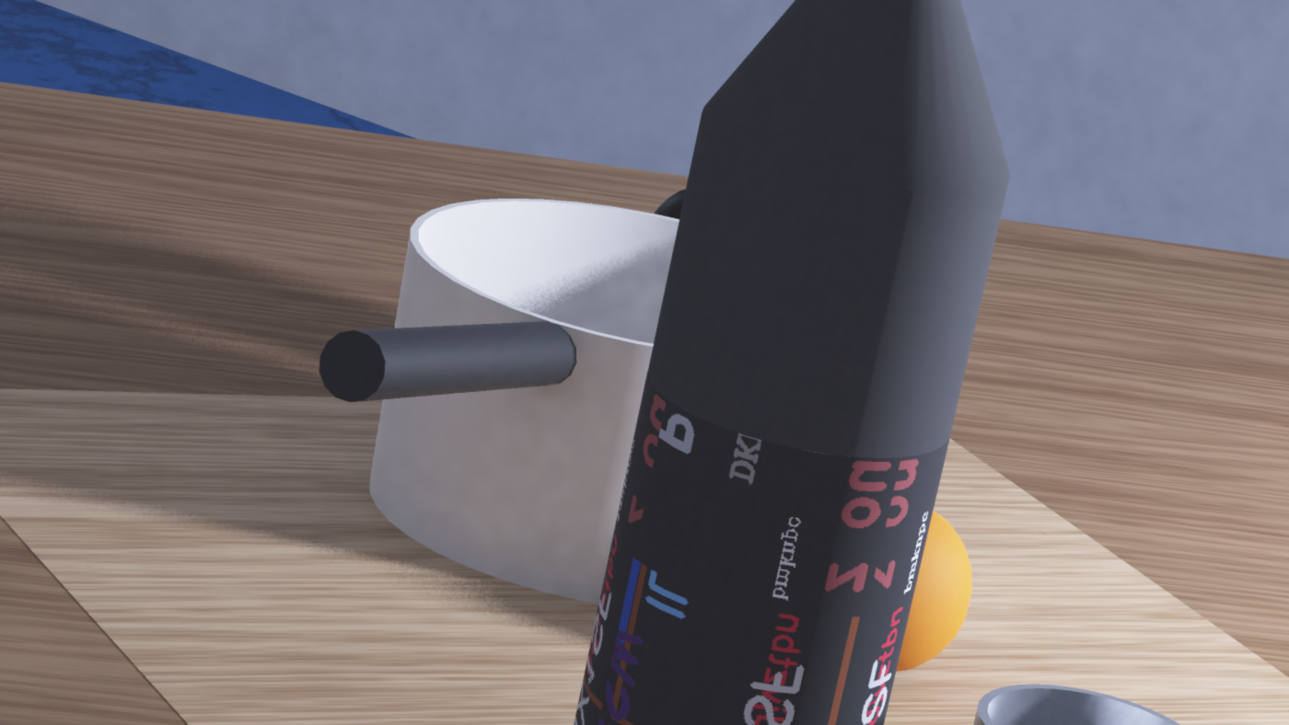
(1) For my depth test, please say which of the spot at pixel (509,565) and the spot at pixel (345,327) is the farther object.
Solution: the spot at pixel (345,327)
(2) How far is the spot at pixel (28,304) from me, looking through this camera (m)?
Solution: 1.73m
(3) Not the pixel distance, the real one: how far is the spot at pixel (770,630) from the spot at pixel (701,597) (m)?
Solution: 0.02m
